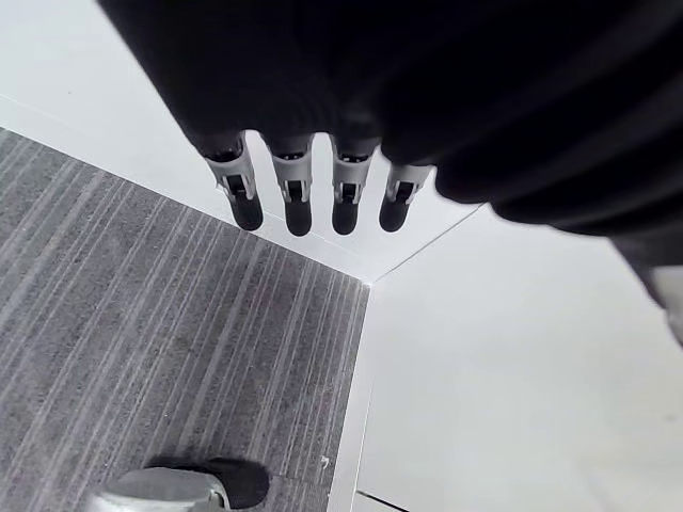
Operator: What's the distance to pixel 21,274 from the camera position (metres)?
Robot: Looks like 0.53m.
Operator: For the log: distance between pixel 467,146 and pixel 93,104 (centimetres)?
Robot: Around 66cm.
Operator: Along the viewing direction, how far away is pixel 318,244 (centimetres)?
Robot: 68cm from the camera.
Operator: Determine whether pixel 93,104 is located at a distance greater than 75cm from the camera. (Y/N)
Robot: N
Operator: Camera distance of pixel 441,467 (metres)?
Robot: The depth is 0.36m.
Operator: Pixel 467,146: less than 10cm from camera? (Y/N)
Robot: Y
